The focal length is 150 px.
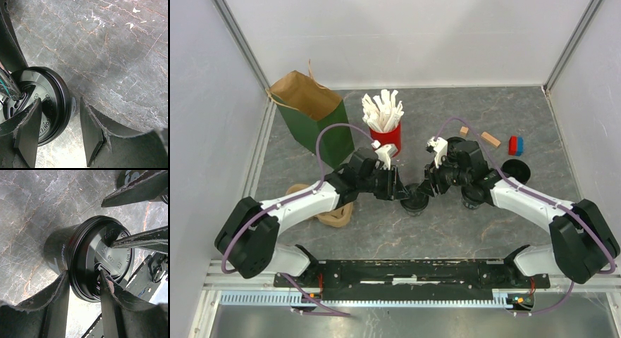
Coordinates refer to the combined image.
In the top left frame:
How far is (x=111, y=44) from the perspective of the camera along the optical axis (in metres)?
0.249

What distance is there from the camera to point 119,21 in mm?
251

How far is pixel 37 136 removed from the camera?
4.09 inches

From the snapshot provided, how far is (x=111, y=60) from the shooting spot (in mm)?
245

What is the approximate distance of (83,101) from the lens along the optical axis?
13.6 cm

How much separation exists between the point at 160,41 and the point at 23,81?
0.202 m

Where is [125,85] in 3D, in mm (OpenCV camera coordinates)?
(61, 2, 237)

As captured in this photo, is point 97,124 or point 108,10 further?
point 108,10

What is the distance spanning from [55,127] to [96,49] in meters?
0.154

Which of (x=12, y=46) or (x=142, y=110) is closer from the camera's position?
(x=12, y=46)

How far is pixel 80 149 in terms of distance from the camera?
0.237m

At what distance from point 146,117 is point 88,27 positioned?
16.8cm

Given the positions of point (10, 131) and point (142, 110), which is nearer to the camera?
point (10, 131)

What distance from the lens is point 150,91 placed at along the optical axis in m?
0.230

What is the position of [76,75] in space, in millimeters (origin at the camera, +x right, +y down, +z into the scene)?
(-13, -15, 253)

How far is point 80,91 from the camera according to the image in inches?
9.78
